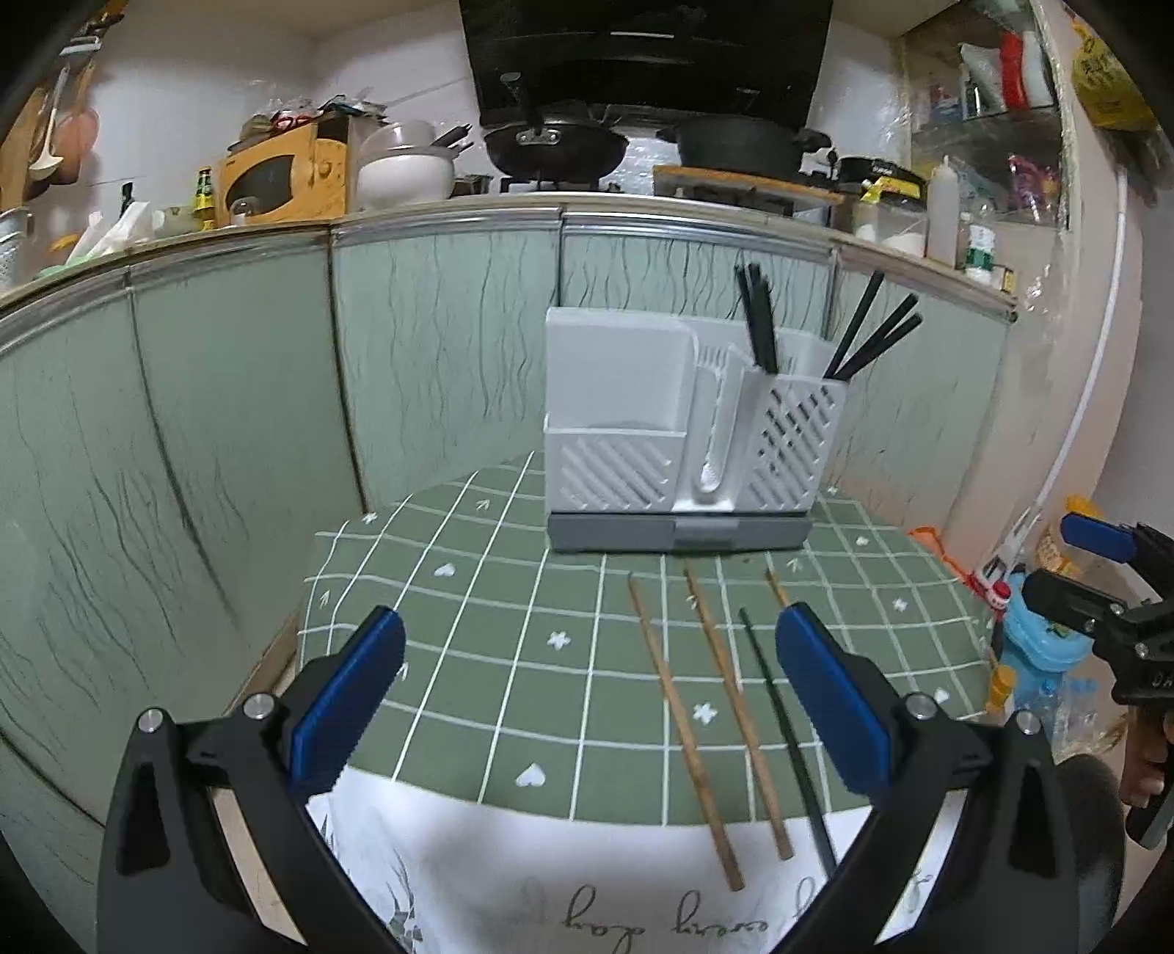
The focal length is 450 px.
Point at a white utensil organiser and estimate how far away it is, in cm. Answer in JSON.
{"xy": [674, 445], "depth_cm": 33.0}
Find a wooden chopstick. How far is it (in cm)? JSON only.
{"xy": [695, 763], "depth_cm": 21.2}
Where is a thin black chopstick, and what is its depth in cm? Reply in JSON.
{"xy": [878, 276], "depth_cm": 23.9}
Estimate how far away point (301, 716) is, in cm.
6.3
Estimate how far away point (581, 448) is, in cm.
32.7
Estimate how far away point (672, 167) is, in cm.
69.4
